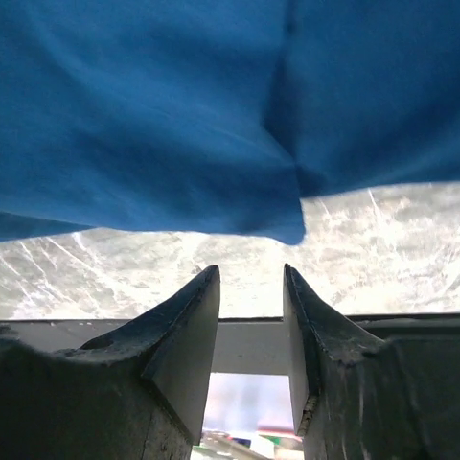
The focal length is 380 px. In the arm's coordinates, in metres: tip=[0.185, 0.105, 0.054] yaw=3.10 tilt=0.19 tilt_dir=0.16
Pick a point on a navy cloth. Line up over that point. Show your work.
Navy cloth: pixel (195, 115)
Where the gripper would land: (260, 231)
Error right in the picture ≈ -0.026 m
Error up in the picture ≈ 0.048 m
Picture right, in the arm's axes = (cos(yaw), sin(yaw)) = (cos(3.10), sin(3.10)) = (-0.999, 0.042)
Picture up, in the arm's axes = (-sin(yaw), cos(yaw)) = (-0.042, -0.999)
Move = error right × picture right + error up × picture up = -0.026 × (-0.999, 0.042) + 0.048 × (-0.042, -0.999) = (0.024, -0.049) m
New position = tip + move = (0.185, 0.105) + (0.024, -0.049) = (0.209, 0.056) m
Distance to move = √(0.024² + (-0.049)²) = 0.055 m
Lined up already (within 0.02 m)? 0.055 ≥ 0.02, so no
